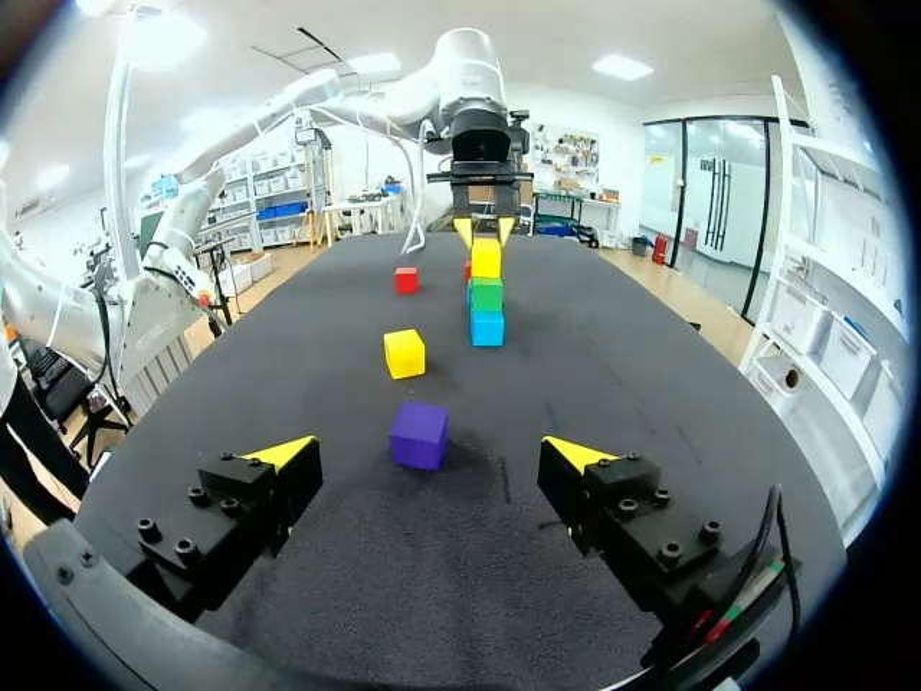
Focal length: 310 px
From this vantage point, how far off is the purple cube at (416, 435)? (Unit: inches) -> About 6.6 inches.
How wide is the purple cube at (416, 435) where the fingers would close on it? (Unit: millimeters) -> About 32 millimeters.
